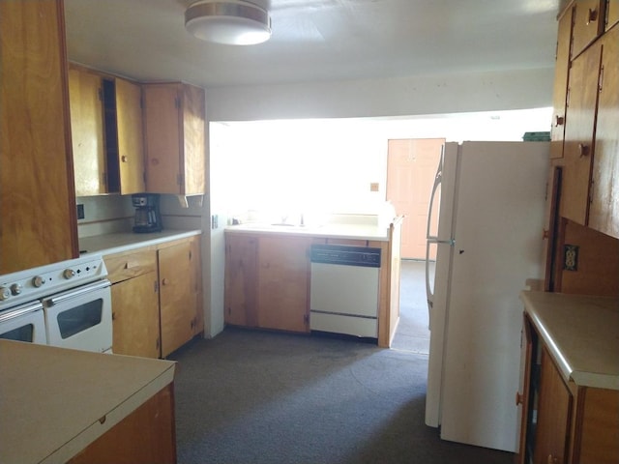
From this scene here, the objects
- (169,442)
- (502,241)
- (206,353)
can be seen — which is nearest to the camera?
(169,442)

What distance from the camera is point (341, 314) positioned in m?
3.63

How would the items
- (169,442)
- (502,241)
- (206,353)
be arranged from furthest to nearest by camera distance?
(206,353) > (502,241) > (169,442)

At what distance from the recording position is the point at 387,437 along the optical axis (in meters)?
2.32

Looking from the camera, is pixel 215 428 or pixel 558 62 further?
pixel 215 428

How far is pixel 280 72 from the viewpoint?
2951mm

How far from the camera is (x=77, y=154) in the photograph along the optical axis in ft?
9.04

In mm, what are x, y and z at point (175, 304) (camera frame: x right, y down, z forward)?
(-1070, 583, 3324)

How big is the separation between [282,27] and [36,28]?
49.3 inches

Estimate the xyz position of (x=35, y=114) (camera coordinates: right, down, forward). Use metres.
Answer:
(-0.67, -0.29, 1.01)

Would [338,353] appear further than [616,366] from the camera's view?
Yes

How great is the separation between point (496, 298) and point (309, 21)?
1.67 meters

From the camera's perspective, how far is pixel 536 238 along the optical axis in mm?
2090

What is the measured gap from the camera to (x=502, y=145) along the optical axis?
2088 millimetres

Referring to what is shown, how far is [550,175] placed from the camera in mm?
1999

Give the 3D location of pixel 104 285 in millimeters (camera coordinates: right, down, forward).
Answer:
(-1255, 329, 2553)

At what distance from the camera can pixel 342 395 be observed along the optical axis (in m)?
2.75

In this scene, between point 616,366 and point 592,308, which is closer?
point 616,366

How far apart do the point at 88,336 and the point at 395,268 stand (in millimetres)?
2399

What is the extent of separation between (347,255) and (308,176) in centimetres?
211

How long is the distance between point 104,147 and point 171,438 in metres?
2.46

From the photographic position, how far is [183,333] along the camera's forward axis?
3.43m

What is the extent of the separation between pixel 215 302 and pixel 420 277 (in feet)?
10.4
